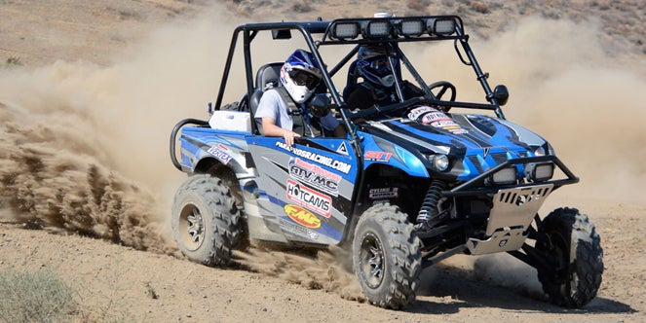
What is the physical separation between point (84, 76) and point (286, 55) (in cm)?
444

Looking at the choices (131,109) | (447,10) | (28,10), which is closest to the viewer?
(131,109)

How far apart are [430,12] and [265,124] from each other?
56.9 m

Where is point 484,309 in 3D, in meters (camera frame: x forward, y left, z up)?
(15.65, -1.27, -1.16)

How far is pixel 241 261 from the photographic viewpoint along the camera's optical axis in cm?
1858

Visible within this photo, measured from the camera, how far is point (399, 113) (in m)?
17.1

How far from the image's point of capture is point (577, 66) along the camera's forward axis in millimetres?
48812

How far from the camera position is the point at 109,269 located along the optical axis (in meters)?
16.8

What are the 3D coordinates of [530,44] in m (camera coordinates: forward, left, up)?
(51.47, -5.34, 3.02)

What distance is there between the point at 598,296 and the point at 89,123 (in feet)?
37.8

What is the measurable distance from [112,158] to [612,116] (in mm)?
13275

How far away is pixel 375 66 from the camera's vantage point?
1805cm

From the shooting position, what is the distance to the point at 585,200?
29344mm

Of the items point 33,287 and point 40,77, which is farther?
point 40,77

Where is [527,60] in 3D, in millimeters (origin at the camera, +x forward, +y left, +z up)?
(46219, -4729, 2331)

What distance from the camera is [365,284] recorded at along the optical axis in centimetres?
1548

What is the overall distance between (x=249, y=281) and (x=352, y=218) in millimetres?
1608

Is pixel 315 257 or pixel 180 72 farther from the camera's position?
pixel 180 72

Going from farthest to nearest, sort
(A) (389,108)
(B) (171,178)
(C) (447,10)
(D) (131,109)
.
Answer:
1. (C) (447,10)
2. (D) (131,109)
3. (B) (171,178)
4. (A) (389,108)

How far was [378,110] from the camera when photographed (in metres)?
16.5

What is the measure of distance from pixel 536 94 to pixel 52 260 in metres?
23.6

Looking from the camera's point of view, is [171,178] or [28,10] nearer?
[171,178]

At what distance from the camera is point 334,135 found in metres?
17.5
